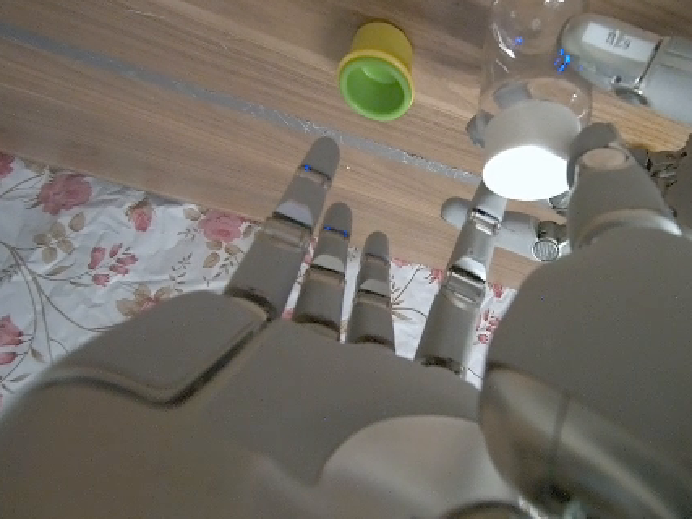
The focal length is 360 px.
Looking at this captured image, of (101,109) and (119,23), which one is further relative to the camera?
(101,109)

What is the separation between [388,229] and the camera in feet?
1.71

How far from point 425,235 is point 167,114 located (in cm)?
32.8

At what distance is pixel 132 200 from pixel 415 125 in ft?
1.52

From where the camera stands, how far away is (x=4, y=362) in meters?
0.52

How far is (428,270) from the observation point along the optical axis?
24.27 inches

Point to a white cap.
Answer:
[529, 133]

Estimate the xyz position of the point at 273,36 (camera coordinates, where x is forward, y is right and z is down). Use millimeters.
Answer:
(280, -50, -151)

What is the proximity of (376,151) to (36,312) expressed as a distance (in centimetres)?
48.4

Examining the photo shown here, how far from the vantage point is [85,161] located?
21.41 inches

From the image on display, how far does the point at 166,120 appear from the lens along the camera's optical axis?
0.41 m

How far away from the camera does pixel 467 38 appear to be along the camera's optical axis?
0.769ft

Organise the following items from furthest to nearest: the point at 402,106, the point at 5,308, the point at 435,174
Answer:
the point at 5,308
the point at 435,174
the point at 402,106

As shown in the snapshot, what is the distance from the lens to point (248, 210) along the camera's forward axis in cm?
56.7

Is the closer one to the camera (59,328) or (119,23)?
(119,23)

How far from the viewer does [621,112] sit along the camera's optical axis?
9.71 inches

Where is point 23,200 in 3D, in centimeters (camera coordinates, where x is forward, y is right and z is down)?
(57.4, -42.2, -7.3)

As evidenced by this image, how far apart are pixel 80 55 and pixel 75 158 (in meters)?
0.22
